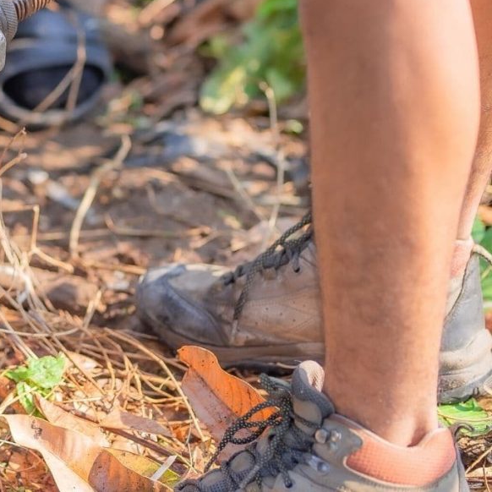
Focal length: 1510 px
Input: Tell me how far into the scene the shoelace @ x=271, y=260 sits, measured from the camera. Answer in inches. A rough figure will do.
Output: 49 inches
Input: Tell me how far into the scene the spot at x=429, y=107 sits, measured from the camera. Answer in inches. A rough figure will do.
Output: 36 inches
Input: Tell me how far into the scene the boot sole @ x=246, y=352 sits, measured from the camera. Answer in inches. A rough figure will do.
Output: 50 inches
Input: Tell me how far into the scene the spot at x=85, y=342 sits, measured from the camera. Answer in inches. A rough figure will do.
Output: 51 inches
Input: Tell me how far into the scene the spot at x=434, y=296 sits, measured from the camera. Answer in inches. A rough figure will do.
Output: 37 inches
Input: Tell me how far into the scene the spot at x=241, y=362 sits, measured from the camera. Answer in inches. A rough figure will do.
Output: 50 inches
